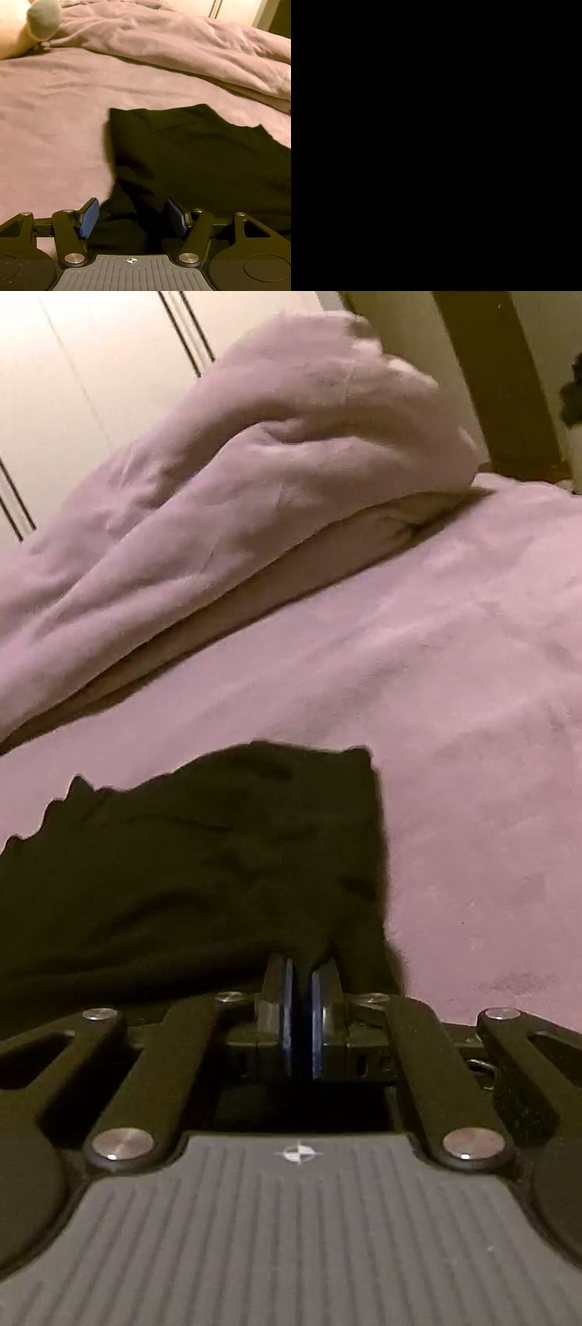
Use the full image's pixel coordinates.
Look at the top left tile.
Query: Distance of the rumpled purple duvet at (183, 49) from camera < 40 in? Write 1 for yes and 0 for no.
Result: 1
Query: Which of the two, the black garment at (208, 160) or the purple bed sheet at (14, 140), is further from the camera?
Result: The black garment
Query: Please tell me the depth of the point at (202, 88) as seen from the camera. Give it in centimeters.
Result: 44.9 cm
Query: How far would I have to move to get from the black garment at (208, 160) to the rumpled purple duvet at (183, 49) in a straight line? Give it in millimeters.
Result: 361 mm
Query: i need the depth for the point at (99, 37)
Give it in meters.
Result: 0.448 m
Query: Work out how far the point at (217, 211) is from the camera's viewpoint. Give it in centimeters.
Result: 19.4 cm
